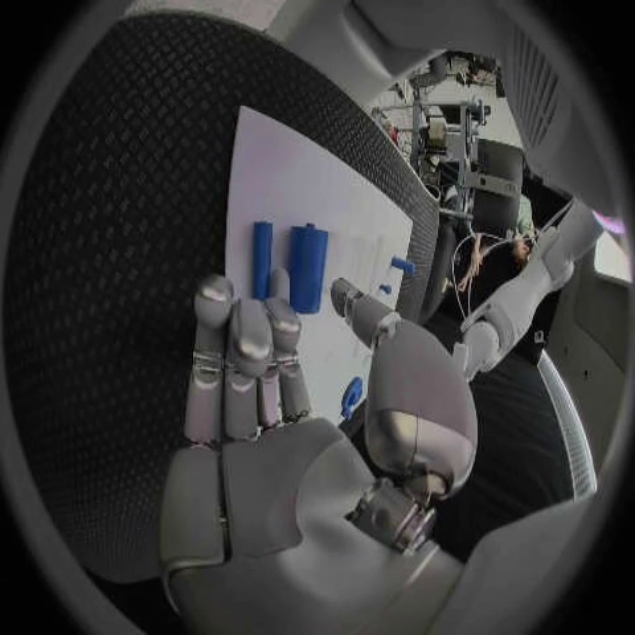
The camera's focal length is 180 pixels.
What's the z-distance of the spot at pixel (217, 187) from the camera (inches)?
4.1 inches, roughly.
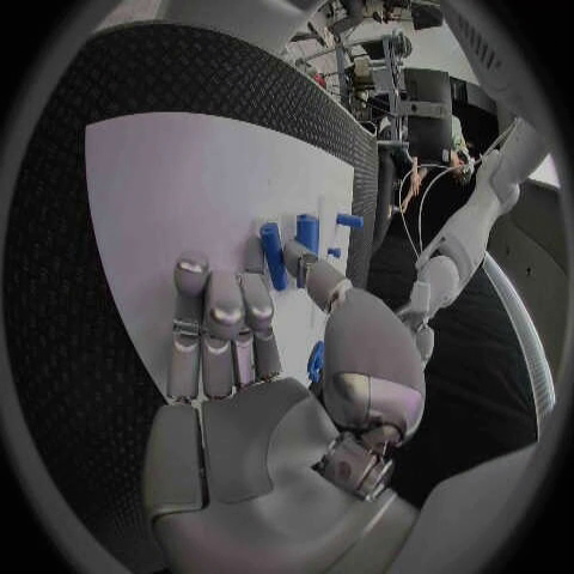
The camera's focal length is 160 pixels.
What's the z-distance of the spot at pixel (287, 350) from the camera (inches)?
9.0 inches, roughly.
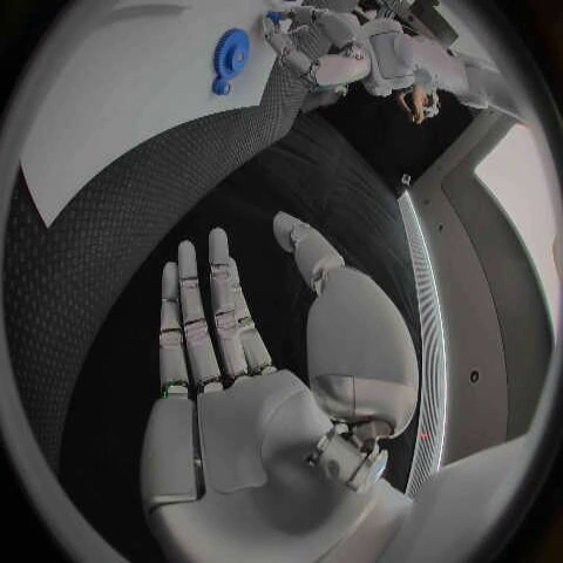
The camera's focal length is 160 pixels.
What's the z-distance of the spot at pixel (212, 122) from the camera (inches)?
7.5 inches, roughly.
